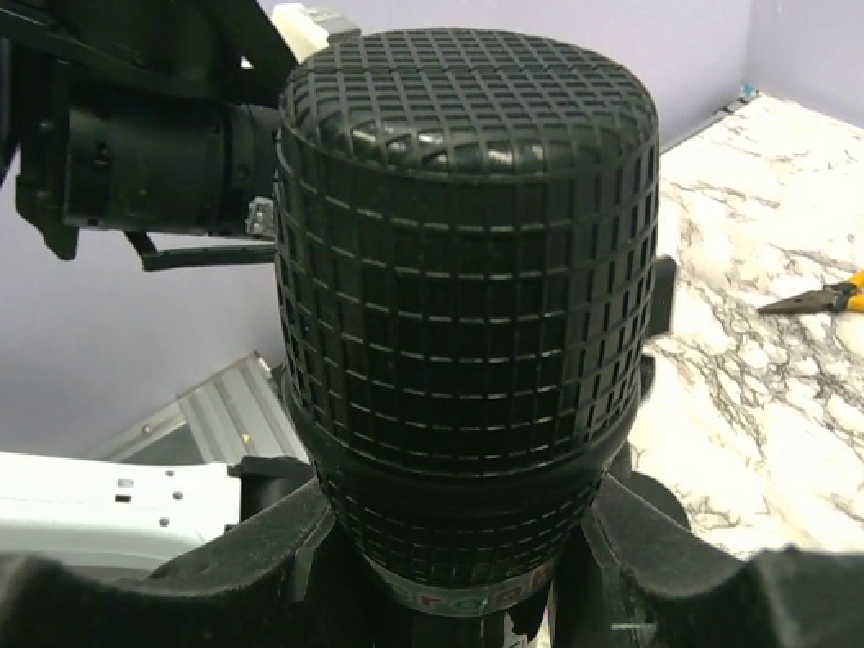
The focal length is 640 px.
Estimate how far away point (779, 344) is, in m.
0.59
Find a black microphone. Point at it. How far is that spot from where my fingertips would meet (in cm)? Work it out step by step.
Where the fingertips would meet: at (474, 445), depth ≈ 14.9 cm
Black microphone: at (467, 175), depth ≈ 4.7 cm
Ahead = object depth − fingertip depth = 4.7 − 14.9 = -10.2 cm
Right of the fingertips ≈ 0.3 cm
Down from the fingertips ≈ -3.3 cm
Straight-line distance = √(ahead² + right² + down²) = √((-10.2)² + 0.3² + (-3.3)²) = 10.7 cm
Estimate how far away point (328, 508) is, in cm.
9.8
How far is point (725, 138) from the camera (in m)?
0.80
